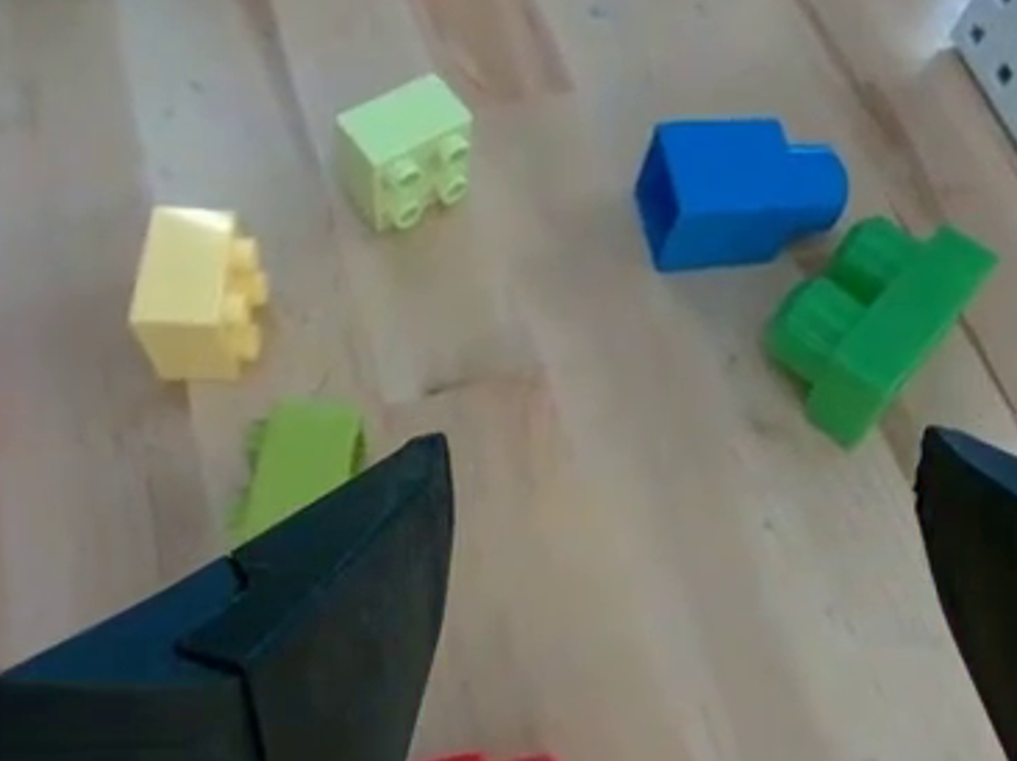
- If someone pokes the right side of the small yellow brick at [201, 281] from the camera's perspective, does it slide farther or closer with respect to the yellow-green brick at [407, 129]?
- Farther
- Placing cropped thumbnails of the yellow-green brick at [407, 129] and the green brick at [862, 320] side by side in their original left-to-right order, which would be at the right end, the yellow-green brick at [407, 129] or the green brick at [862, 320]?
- The green brick
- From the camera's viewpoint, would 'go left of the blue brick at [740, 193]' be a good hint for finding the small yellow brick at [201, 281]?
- Yes
